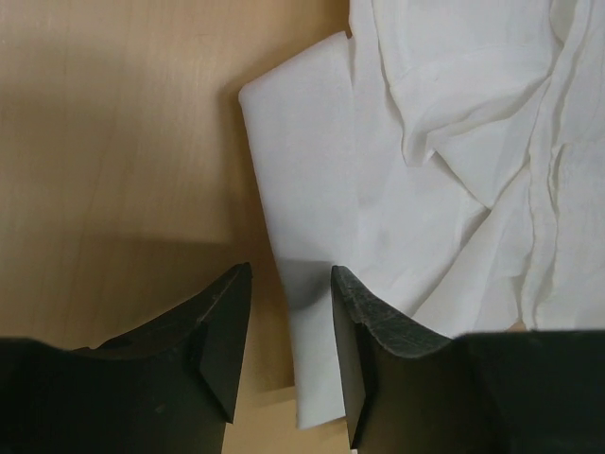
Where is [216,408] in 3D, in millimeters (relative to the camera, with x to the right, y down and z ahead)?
(-22, 44, 92)

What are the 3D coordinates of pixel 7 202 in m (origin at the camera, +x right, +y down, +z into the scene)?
(-0.083, -0.008, 0.101)

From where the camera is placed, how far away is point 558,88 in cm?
21.3

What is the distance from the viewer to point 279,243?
0.461ft

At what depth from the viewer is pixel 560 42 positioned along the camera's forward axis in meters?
0.20

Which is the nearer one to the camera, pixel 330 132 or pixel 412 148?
pixel 330 132

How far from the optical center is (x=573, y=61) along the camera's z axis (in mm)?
216

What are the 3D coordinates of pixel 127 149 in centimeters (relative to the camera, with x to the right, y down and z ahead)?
(-5.5, -2.6, 11.5)

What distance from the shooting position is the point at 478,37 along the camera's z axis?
0.16 meters

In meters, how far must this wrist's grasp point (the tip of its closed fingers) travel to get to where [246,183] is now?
0.04

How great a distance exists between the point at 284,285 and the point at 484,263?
0.426ft

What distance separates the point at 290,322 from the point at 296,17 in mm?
117

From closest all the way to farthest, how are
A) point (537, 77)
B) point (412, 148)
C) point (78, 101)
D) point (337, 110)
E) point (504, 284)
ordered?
point (78, 101)
point (337, 110)
point (412, 148)
point (537, 77)
point (504, 284)

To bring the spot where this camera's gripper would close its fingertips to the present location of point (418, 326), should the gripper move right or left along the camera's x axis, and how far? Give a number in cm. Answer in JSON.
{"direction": "right", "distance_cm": 3.2}

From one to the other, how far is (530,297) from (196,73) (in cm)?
27.8

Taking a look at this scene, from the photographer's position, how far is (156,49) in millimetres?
111

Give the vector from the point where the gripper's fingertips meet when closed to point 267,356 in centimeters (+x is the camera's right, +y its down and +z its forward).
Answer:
(-1.2, 4.2, 2.5)

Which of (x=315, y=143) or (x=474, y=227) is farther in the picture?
(x=474, y=227)

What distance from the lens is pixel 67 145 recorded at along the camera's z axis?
0.10 m

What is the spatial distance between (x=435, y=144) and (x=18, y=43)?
147 mm

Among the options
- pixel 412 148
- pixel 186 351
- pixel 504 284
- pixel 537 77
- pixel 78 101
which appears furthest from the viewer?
pixel 504 284

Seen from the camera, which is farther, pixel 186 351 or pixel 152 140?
pixel 152 140

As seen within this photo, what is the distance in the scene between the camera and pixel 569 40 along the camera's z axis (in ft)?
0.68

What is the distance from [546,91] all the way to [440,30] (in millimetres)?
96

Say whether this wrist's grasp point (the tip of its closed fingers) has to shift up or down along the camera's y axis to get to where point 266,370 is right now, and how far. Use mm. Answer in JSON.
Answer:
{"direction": "down", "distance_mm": 50}

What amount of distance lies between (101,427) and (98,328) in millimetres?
91

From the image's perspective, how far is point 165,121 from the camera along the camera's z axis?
118 millimetres
